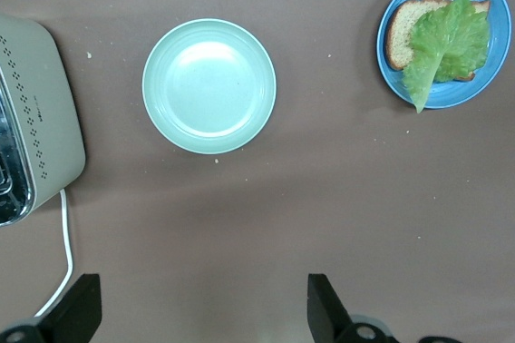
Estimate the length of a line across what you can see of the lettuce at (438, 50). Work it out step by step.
True span ≈ 14.5 cm
Edge pixels: (403, 77), (486, 15)
Apparent span = √((486 − 403)² + (77 − 15)²) = 104 px
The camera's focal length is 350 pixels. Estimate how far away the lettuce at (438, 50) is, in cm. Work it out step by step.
Depth = focal length × true span / apparent span = 350 × 14.5 / 104 = 48.8 cm
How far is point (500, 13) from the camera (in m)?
0.513
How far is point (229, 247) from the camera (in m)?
0.606
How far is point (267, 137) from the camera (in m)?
0.563
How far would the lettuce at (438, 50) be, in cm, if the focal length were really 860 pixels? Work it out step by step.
Depth = focal length × true span / apparent span = 860 × 14.5 / 104 = 119.9 cm
